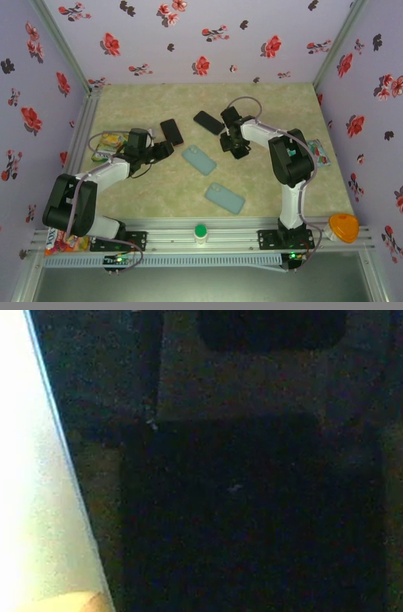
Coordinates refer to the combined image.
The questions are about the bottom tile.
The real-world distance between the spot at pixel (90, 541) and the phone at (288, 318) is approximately 0.047 m.
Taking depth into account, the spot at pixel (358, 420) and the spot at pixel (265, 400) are 0.014 m apart.
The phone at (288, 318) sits 0.082 m from the camera.
